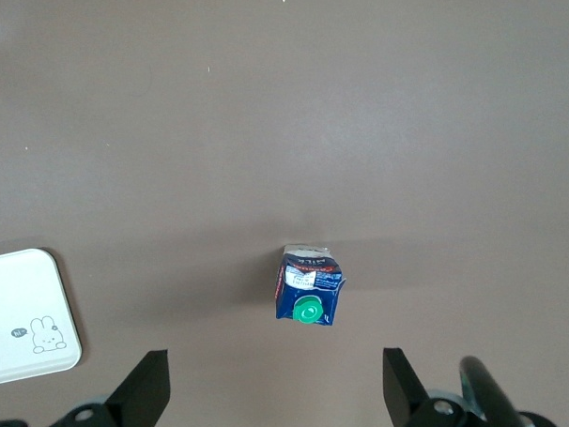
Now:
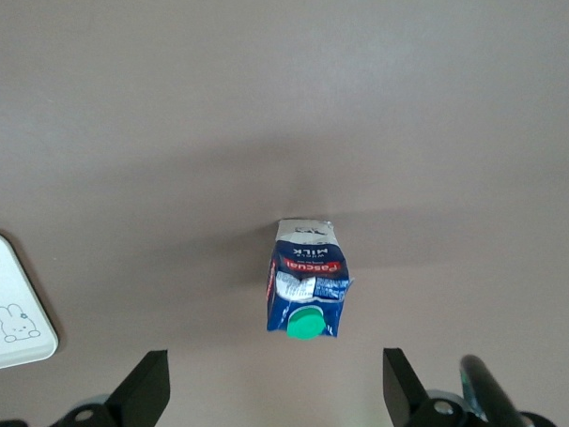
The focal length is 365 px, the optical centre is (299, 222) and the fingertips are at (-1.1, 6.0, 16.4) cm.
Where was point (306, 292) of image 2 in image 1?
[308, 282]
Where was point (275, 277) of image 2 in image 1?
[284, 273]
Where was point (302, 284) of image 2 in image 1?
[306, 276]
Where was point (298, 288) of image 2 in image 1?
[302, 278]
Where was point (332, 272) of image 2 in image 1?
[329, 271]
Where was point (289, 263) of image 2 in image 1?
[295, 265]
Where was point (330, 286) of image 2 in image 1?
[327, 278]
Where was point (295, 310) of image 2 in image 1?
[299, 298]
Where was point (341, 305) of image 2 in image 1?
[336, 295]
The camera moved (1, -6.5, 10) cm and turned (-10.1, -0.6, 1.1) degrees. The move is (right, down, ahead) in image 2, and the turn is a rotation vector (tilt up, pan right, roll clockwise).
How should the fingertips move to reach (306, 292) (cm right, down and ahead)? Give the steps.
Same point in image 1: (308, 282)
Lens distortion: small
Without the rotation = (308, 282) rotated by (10.1, 0.6, -1.1) degrees = (312, 217)
Shift in y = 217 - 292 = -75 px
Pixels from centre = 217 - 222 = -5 px
Depth = (focal length * move down - pixels from centre * move ahead) / shift = (365 * (-6.5) - (-5) * 10) / (-75) = (-2372.5 - (-50)) / (-75) = -2322.5 / (-75) = 31.0 cm
Right of the camera = (x - centre x) * depth / focal length = (306 - 299) * 31.0 / 365 = 0.6 cm
Down from the camera = (y - centre y) * depth / focal length = (292 - 222) * 31.0 / 365 = 5.9 cm
From the fingertips = (right, down, depth) - fingertips = (0.6, 5.9, 31.0) - (-1.1, 6.0, 16.4) = (1.7, -0.1, 14.6) cm
Between the fingers? no
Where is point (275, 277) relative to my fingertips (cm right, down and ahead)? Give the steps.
Same point in image 1: (284, 273)
Lens distortion: small
Without the rotation = (284, 273) rotated by (10.1, 0.6, -1.1) degrees = (288, 209)
Shift in y = 209 - 277 = -68 px
Pixels from centre = 209 - 222 = -13 px
Depth = (focal length * move down - pixels from centre * move ahead) / shift = (365 * (-6.5) - (-13) * 10) / (-68) = (-2372.5 - (-130)) / (-68) = -2242.5 / (-68) = 33.0 cm
Right of the camera = (x - centre x) * depth / focal length = (275 - 299) * 33.0 / 365 = -2.2 cm
Down from the camera = (y - centre y) * depth / focal length = (277 - 222) * 33.0 / 365 = 5.0 cm
From the fingertips = (right, down, depth) - fingertips = (-2.2, 5.0, 33.0) - (-1.1, 6.0, 16.4) = (-1.1, -1.0, 16.6) cm
Between the fingers? no
